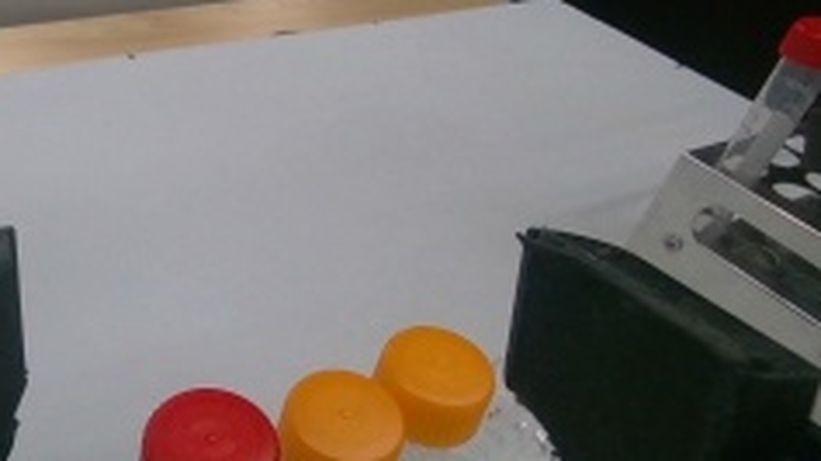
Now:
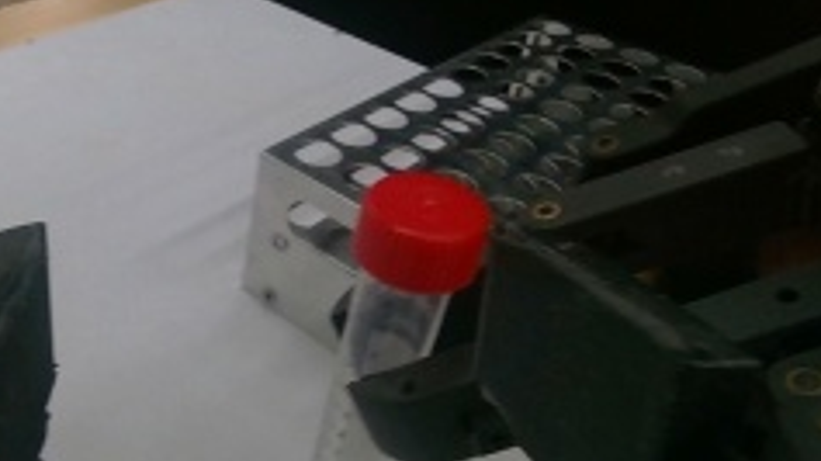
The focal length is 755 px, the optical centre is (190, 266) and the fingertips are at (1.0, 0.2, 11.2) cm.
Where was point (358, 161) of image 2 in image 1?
[778, 177]
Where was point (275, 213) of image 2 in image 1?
[677, 213]
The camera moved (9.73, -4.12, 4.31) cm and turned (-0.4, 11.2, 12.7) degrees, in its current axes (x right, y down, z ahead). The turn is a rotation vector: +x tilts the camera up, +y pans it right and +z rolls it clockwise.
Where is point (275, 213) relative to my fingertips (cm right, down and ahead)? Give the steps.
Match in image 1: (677, 213)
Lens distortion: small
Corrected for the turn = (677, 213) rotated by (0.4, -11.2, -12.7) degrees = (470, 132)
Parallax in x = 470 - 275 = 195 px
Pixels from centre = 470 - 190 = 280 px
Depth = (focal length * move right - pixels from centre * move ahead) / parallax = (755 * 9.73 - 280 * 4.31) / 195 = (7346.15 - 1206.8) / 195 = 6139.35 / 195 = 31.5 cm
Right of the camera = (x - centre x) * depth / focal length = (275 - 190) * 31.5 / 755 = 3.5 cm
Down from the camera = (y - centre y) * depth / focal length = (213 - 266) * 31.5 / 755 = -2.2 cm
Offset = (right, down, depth) - fingertips = (3.5, -2.2, 31.5) - (1.0, 0.2, 11.2) = (2.5, -2.4, 20.3) cm
Is that point where the fingertips would close? no
